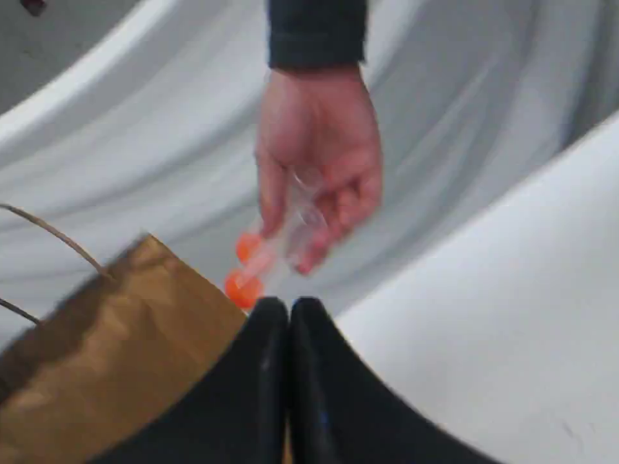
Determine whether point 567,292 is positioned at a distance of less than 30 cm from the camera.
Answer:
nope
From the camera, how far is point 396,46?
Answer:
108.4 cm.
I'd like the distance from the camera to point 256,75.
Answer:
It's about 110.2 cm away.
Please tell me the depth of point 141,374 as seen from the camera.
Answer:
Somewhere near 29.3 cm.
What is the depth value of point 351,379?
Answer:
Point 351,379 sits about 8.4 cm away.
